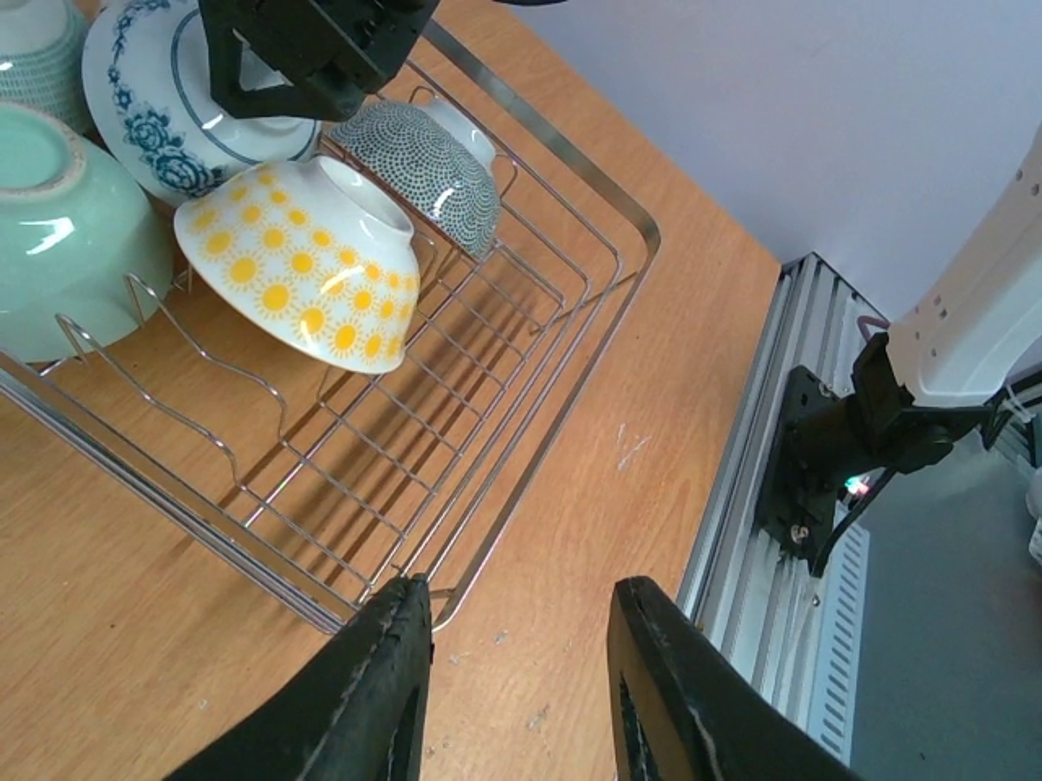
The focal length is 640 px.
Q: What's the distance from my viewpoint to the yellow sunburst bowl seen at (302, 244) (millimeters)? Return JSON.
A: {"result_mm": 256}
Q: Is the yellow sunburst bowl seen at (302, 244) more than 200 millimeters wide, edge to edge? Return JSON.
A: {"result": false}
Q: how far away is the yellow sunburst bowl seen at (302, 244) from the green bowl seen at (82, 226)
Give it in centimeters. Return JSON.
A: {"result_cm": 8.9}
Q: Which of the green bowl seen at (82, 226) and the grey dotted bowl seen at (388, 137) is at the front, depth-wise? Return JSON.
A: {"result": "green bowl"}
